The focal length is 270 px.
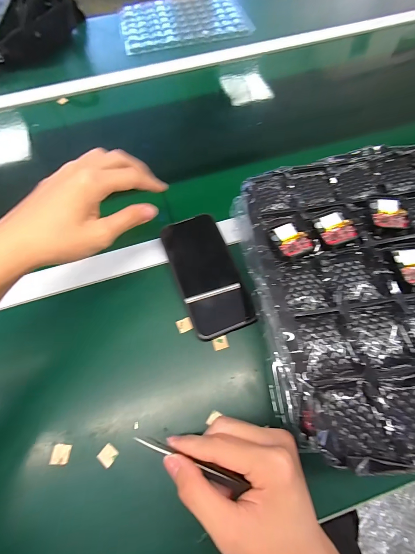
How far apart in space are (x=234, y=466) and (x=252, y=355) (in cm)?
11.8

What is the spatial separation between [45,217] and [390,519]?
3.647ft

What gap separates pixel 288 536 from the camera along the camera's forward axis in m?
0.179

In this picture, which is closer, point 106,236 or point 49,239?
point 49,239

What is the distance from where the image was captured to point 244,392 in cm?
28.5

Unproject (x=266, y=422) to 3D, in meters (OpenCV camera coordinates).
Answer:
(0.060, 0.148, 0.270)

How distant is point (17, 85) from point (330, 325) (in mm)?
805

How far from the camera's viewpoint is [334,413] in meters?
0.197

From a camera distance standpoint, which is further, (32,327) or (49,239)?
(32,327)

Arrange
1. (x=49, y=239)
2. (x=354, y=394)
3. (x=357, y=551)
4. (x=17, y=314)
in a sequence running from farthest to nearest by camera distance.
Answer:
(x=357, y=551)
(x=17, y=314)
(x=49, y=239)
(x=354, y=394)

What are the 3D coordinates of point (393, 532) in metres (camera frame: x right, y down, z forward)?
(0.515, 0.707, 0.737)

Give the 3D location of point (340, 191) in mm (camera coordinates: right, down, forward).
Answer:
(148, -95, 295)

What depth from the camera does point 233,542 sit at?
0.586 ft

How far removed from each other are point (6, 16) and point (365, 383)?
86.6 centimetres

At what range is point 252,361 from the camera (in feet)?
0.978

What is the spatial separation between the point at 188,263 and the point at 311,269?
14.8 centimetres

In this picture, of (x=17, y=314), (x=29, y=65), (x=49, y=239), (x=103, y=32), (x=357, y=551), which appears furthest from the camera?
(x=103, y=32)

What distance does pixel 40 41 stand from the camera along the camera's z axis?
1.929 ft

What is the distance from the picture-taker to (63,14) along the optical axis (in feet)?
1.965

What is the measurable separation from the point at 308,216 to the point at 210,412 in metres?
0.228

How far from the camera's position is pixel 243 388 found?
28.7 centimetres

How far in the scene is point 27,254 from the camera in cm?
21.5

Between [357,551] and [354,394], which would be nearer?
[354,394]
